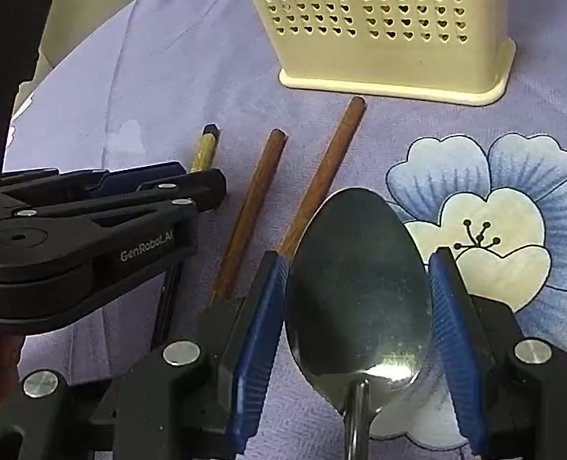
Q1. I want to know how far the spot at 96,44 is from the camera. Report lengths in millimetres. Answer in JSON.
A1. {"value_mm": 431}

Q2. I want to know how far the spot at 218,393 is from the camera. Report lengths in millimetres. Answer in JSON.
A2. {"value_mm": 78}

Q3. I want to know how far the spot at 413,160 is from the camera. Report lengths in millimetres. Answer in JSON.
A3. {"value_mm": 213}

Q4. I want to know how far the spot at 240,182 is from the camera. Report lengths in millimetres. Answer in JSON.
A4. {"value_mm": 241}

Q5. I want to know how far the spot at 298,154 is from the camera. Report lengths in millimetres. Answer in JSON.
A5. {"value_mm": 240}

Q6. I want to know how far the spot at 224,248 is from the camera. Report lengths in millimetres. Answer in JSON.
A6. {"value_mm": 217}

Q7. Give me the direct distance from the spot at 298,154 to the spot at 62,255. Report lengths in millimetres. Answer in JSON.
A7. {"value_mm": 150}

